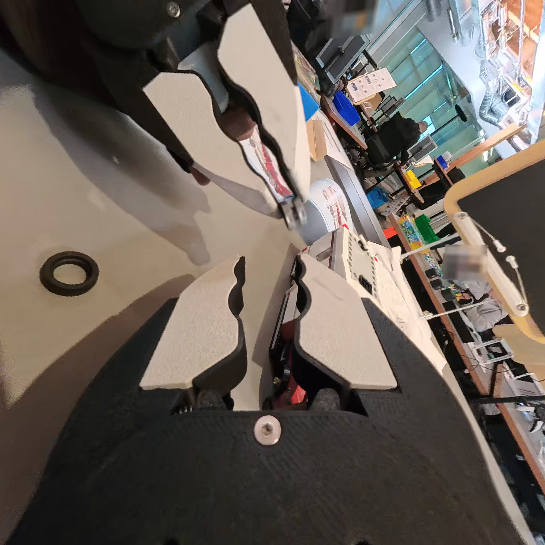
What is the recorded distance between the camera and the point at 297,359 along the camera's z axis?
73 millimetres

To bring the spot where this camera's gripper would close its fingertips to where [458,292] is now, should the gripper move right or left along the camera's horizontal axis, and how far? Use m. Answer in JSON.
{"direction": "right", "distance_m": 1.429}

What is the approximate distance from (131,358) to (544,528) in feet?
7.010

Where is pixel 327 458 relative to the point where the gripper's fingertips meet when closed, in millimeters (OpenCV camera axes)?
(12, 46, -99)

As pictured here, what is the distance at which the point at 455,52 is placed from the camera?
4873 mm

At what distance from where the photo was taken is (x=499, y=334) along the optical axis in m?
1.344

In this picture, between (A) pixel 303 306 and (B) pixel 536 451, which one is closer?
(A) pixel 303 306

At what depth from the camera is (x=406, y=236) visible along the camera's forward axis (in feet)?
5.284

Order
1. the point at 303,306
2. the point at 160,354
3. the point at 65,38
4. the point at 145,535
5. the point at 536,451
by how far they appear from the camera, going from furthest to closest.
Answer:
the point at 536,451 → the point at 65,38 → the point at 303,306 → the point at 160,354 → the point at 145,535

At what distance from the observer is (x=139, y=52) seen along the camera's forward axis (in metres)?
0.110

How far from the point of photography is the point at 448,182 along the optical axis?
4305mm

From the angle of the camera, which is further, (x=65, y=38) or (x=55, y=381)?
(x=65, y=38)

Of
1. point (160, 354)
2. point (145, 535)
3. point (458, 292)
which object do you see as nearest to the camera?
point (145, 535)

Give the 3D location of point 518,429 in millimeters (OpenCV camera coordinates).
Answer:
(1258, 803, 1171)

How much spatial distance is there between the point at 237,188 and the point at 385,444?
0.395ft

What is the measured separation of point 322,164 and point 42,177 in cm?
50.4

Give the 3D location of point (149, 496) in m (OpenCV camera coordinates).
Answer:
(-0.022, 0.040, 0.041)

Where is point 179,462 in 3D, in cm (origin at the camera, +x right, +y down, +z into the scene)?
(-1.8, 3.8, 4.5)

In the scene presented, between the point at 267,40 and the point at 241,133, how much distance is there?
61 mm

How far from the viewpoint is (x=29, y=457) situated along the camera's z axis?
0.313 feet

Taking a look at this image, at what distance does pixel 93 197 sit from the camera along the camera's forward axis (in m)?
0.158

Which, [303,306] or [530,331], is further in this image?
[530,331]

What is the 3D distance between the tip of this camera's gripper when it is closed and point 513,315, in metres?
0.511

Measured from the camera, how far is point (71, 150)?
0.531 feet

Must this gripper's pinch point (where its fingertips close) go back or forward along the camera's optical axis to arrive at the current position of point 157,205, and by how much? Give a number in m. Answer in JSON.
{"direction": "forward", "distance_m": 0.045}

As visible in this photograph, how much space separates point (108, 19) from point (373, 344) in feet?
0.583

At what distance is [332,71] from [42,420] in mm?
2318
